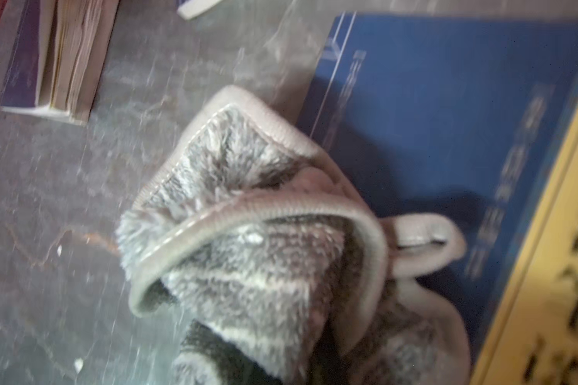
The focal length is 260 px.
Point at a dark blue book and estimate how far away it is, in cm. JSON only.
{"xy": [440, 107], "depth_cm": 9.3}
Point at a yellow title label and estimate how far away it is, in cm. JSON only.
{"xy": [577, 351], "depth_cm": 6.9}
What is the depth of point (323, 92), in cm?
11.5
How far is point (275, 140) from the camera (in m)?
0.082
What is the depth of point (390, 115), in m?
0.100
